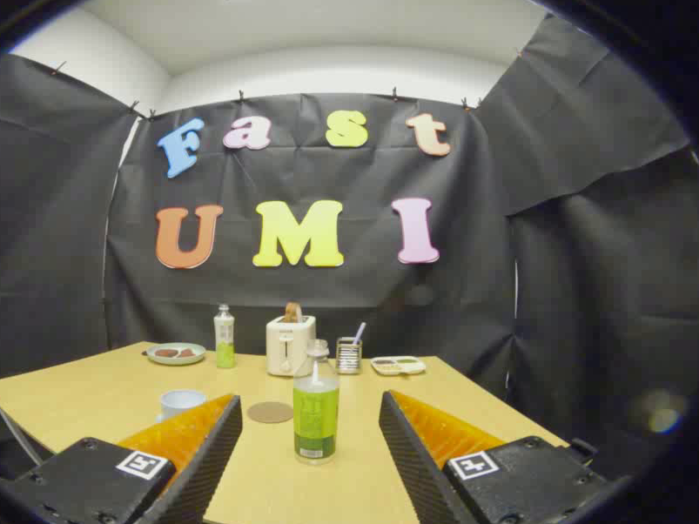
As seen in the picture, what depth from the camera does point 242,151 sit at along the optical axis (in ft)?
3.66

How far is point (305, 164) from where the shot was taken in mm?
1118

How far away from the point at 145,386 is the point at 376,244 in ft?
3.03

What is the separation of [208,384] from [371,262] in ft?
2.38

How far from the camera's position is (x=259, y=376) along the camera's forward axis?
692mm

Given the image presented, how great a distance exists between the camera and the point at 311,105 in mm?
1172

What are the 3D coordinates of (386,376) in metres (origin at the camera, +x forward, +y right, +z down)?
(0.729, 0.112, 0.367)

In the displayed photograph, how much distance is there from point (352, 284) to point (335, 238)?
0.21 meters

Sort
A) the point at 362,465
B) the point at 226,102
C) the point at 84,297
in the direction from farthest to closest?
the point at 226,102 > the point at 84,297 > the point at 362,465

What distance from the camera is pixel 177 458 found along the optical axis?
61 millimetres

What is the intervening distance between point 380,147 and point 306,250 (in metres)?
0.62

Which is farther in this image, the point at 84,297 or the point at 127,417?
the point at 84,297

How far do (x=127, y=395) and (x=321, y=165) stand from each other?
3.739 feet

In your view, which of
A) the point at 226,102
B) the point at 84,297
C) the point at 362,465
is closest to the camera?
the point at 362,465

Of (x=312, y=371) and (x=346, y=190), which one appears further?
(x=346, y=190)

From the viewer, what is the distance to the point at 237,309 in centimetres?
99.3

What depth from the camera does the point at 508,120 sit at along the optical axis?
0.92m

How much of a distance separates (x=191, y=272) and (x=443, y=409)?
103.7 cm

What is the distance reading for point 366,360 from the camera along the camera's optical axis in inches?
36.00

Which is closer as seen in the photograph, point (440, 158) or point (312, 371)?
point (312, 371)

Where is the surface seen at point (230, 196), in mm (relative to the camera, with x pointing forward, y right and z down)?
(1073, -489, -326)

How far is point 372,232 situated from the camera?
3.508 ft

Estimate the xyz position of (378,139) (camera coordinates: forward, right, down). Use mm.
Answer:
(1154, 145, -635)
